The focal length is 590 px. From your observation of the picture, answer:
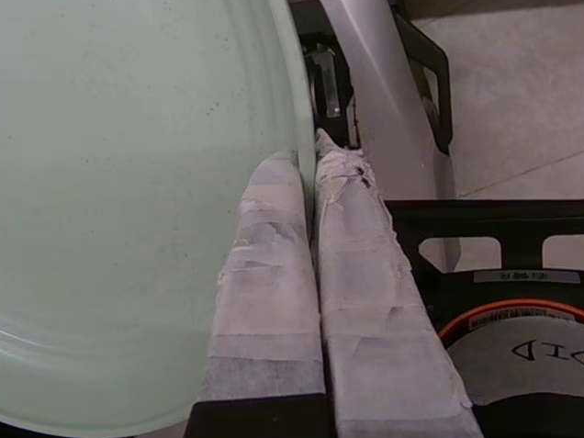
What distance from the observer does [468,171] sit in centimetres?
116.2

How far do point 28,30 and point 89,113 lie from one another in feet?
0.093

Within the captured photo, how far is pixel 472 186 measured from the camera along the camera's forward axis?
117.1 centimetres

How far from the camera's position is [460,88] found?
1089 mm

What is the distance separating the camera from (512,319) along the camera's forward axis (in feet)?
0.855

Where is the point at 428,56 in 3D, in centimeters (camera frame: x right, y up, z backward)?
(19.6, 23.7, -86.8)

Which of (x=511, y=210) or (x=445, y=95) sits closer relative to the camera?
(x=511, y=210)

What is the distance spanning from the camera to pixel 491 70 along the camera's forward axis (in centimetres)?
106.5

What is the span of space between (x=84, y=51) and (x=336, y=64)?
30.58 inches

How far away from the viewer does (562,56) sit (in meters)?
1.027

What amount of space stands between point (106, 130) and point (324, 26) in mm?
748

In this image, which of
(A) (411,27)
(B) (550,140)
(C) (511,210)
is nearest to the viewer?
(C) (511,210)

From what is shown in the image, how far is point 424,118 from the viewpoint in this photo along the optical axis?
35.84 inches

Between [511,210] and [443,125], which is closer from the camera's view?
[511,210]

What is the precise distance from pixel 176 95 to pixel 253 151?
0.026 meters

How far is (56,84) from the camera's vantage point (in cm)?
16.7

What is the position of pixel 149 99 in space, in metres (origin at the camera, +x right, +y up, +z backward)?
(-0.039, 0.033, -0.160)

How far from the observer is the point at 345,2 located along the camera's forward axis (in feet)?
2.733

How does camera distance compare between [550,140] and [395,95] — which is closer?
[395,95]

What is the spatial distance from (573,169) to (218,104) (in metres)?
1.105

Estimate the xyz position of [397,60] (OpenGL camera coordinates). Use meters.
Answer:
(0.152, 0.233, -0.873)

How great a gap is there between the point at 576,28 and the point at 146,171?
3.358 feet

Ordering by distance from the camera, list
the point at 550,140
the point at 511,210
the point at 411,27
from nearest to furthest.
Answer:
1. the point at 511,210
2. the point at 411,27
3. the point at 550,140
